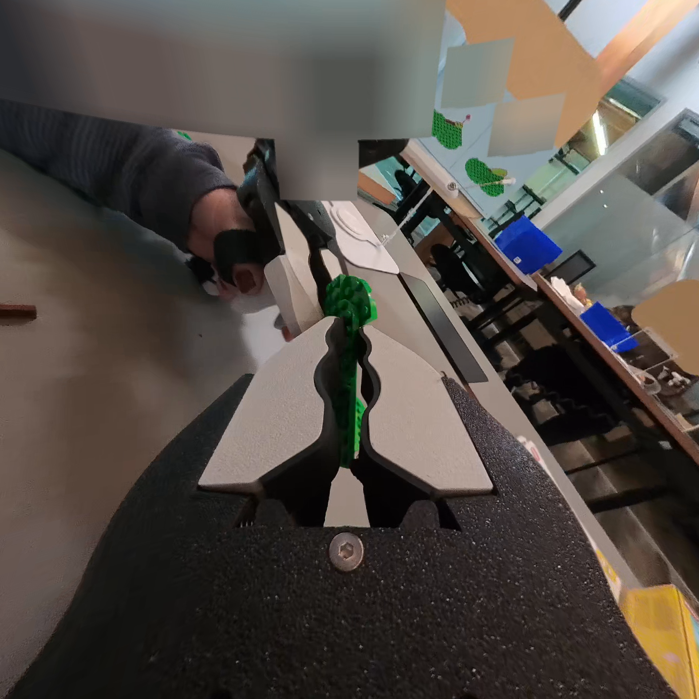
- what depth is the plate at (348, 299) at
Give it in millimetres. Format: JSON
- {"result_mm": 144}
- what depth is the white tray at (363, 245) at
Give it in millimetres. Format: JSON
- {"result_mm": 533}
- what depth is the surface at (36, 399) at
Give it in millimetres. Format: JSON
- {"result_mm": 146}
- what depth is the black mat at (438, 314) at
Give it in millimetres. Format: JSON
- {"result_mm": 586}
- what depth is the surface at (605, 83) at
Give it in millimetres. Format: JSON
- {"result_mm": 2072}
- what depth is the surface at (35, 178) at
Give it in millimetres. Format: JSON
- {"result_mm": 216}
